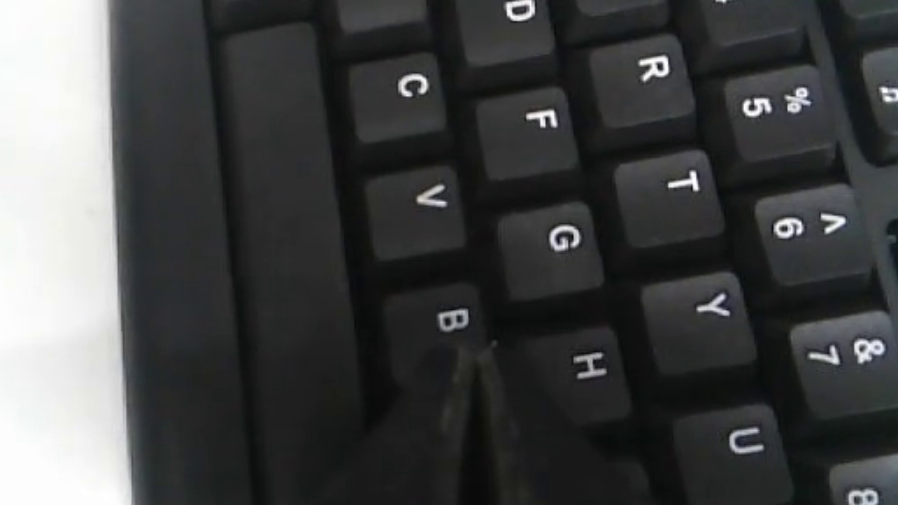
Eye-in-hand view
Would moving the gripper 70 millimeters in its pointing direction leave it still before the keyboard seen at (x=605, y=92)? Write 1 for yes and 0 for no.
0

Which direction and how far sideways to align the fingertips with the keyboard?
21 millimeters right.

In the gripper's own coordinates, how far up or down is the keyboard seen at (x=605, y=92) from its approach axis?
44 millimeters up.

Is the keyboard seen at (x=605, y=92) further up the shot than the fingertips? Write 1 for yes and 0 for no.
1.

